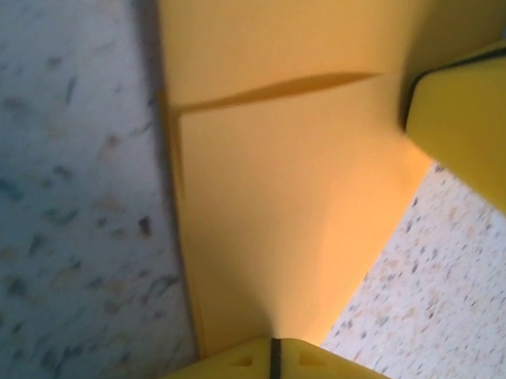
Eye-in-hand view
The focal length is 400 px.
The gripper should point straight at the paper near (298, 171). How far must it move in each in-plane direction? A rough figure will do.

Right: 0.00 metres, then up: 0.04 metres.

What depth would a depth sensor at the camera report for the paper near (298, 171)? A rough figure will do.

Approximately 0.08 metres.

